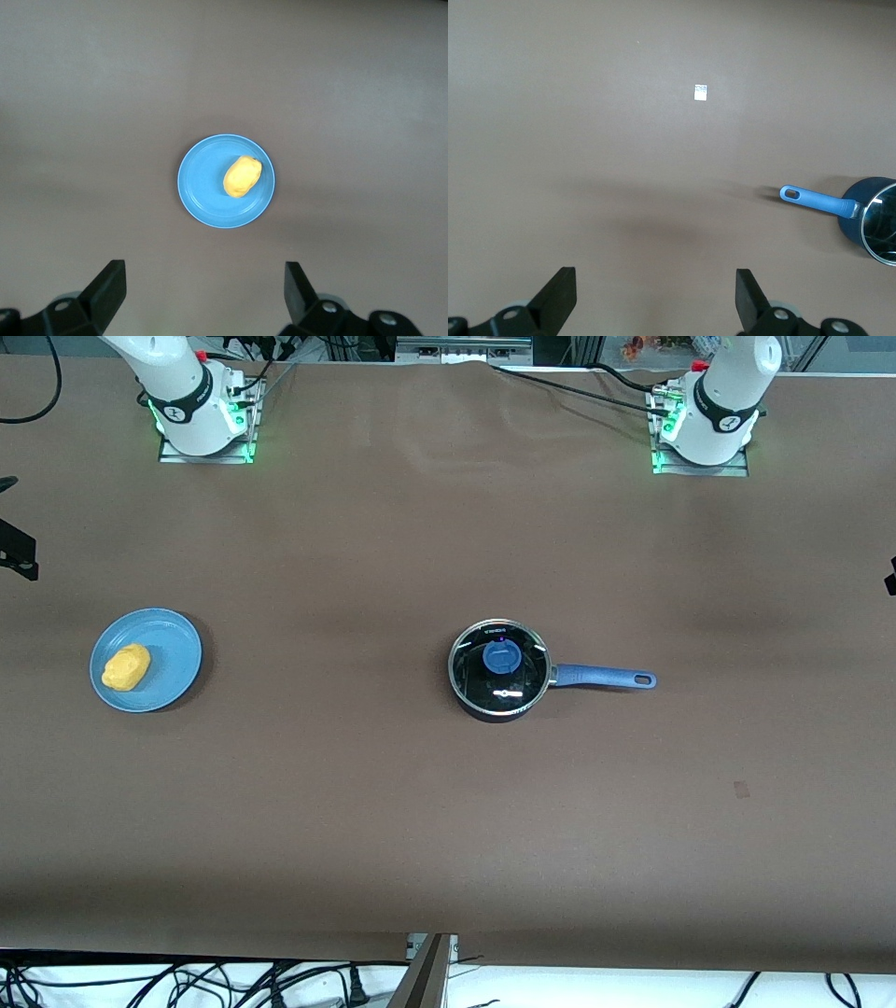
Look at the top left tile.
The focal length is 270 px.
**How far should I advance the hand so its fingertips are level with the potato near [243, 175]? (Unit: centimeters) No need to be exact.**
37 cm.

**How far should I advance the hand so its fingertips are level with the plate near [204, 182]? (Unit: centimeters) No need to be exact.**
41 cm.

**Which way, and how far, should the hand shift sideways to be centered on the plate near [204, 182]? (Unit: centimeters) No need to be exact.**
Left: 3 cm.

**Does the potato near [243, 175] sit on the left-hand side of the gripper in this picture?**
Nope.

